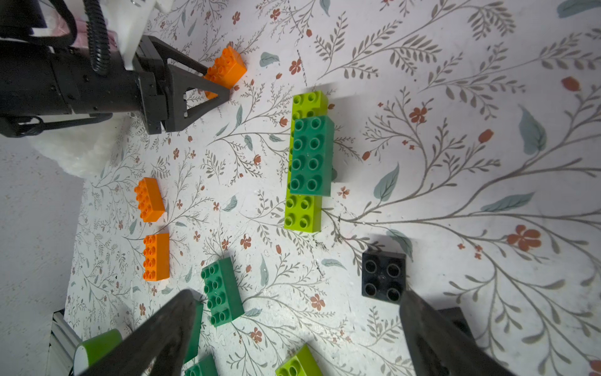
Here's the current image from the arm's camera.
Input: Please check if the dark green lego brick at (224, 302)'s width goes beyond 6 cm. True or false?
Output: false
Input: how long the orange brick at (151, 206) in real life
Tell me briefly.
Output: Looks like 7 cm.
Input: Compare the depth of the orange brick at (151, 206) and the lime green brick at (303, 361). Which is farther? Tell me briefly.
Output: The orange brick is the more distant one.
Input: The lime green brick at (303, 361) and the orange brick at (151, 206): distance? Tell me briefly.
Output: About 30 cm.
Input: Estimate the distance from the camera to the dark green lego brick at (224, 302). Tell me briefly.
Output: About 24 cm from the camera.
